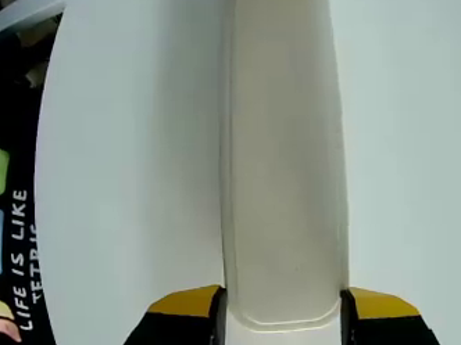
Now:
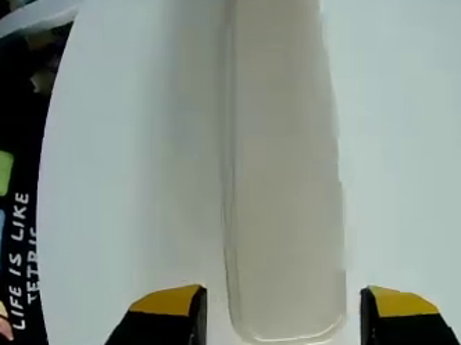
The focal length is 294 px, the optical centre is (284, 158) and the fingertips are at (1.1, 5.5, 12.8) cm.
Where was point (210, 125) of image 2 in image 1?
[209, 112]
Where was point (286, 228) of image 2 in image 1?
[289, 216]
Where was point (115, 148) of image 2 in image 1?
[112, 139]
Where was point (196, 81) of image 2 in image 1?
[194, 66]
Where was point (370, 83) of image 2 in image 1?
[372, 63]
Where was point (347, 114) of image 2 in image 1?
[350, 95]
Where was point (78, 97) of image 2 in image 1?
[72, 88]
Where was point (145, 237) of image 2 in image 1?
[146, 233]
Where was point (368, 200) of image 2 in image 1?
[369, 183]
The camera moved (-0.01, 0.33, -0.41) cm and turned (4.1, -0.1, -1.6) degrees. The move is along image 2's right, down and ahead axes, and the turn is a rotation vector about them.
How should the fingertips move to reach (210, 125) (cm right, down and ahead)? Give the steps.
In image 1: (209, 112)
Lens distortion: small
With the camera's turn undone = (209, 112) rotated by (-4.1, 0.1, 1.6) degrees = (211, 131)
Disparity in y = 131 − 125 = 6 px, too small to triangulate
Depth ≈ 16.6 cm
Right of the camera = (x − centre x) × depth ÷ focal length = (210 − 284) × 16.6 ÷ 294 = -4.2 cm
Down from the camera = (y − centre y) × depth ÷ focal length = (125 − 158) × 16.6 ÷ 294 = -1.9 cm
Offset = (right, down, depth) − fingertips = (-4.2, -1.9, 16.6) − (1.1, 5.5, 12.8) = (-5.3, -7.4, 3.8) cm
Is that point where the fingertips would close? no
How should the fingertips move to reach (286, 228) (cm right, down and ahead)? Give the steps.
In image 1: (289, 216)
Lens distortion: too large to triangulate
Depth ≈ 11.9 cm
Right of the camera = (x − centre x) × depth ÷ focal length = (286 − 284) × 11.9 ÷ 294 = 0.1 cm
Down from the camera = (y − centre y) × depth ÷ focal length = (228 − 158) × 11.9 ÷ 294 = 2.8 cm
Offset = (right, down, depth) − fingertips = (0.1, 2.8, 11.9) − (1.1, 5.5, 12.8) = (-1.0, -2.7, -0.9) cm
Is that point where the fingertips would close? no
